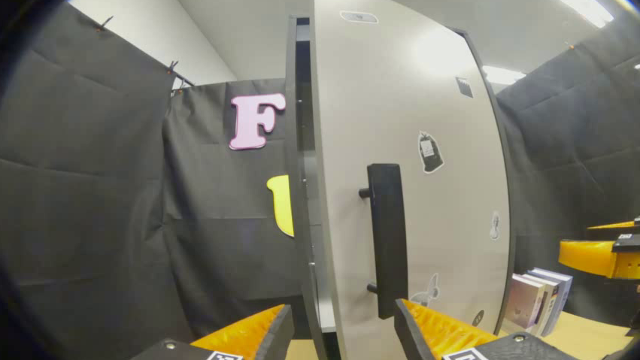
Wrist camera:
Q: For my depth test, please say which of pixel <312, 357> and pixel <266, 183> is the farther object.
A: Pixel <266, 183>.
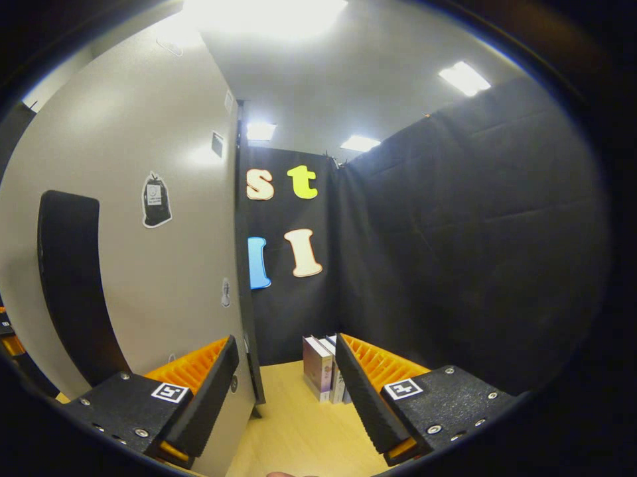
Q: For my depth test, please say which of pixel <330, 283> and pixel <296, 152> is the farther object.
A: Pixel <296, 152>.
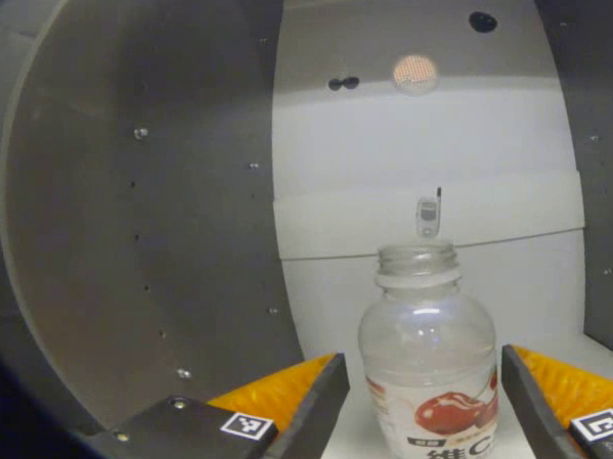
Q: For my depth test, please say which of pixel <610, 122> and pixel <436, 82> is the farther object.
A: Pixel <436, 82>.
